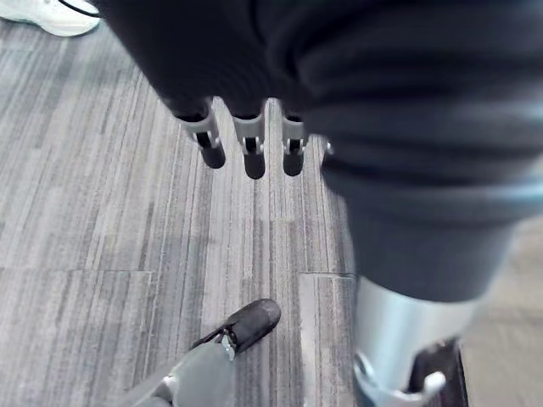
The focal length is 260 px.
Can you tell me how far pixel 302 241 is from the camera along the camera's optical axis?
0.570 m

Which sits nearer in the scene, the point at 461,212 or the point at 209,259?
the point at 461,212

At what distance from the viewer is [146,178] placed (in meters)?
0.565

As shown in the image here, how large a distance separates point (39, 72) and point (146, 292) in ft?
1.945

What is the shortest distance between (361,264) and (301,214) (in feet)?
1.699

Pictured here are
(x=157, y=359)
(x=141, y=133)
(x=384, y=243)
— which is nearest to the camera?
(x=384, y=243)

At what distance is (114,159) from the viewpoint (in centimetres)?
56.9

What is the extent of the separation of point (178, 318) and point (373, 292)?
0.494 meters

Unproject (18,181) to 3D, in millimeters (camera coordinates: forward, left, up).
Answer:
(524, 533, 63)

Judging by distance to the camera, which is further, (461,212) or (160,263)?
(160,263)

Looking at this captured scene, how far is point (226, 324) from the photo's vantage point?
1.568 feet

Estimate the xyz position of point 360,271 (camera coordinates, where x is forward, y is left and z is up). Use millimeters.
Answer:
(79, -25, -18)

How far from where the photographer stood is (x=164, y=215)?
1.784ft

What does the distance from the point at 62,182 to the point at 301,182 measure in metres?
0.514

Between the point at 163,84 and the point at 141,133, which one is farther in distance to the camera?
the point at 141,133

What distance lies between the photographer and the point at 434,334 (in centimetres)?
10.8

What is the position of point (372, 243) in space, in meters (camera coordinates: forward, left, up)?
(0.064, -0.023, -0.008)

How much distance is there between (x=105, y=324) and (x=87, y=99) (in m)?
0.507

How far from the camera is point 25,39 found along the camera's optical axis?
0.629m

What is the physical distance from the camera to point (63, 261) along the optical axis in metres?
0.489

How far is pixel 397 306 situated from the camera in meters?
0.075

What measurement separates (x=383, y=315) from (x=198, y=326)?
48.1cm

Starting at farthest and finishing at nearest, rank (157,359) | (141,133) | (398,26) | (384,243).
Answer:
(141,133) → (157,359) → (384,243) → (398,26)
